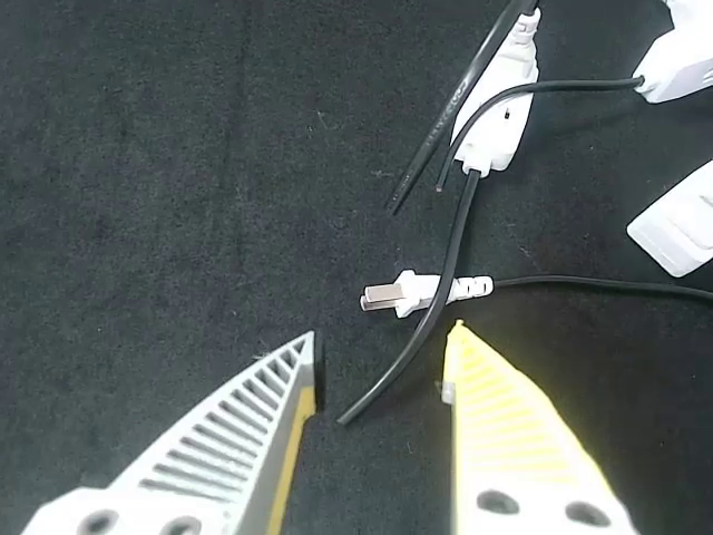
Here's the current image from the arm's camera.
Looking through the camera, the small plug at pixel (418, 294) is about 19 cm away.
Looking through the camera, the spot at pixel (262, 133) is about 24 cm away.
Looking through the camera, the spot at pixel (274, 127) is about 24 cm away.
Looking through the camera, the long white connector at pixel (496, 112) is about 22 cm away.
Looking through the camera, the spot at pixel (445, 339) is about 21 cm away.
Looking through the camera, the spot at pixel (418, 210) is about 23 cm away.
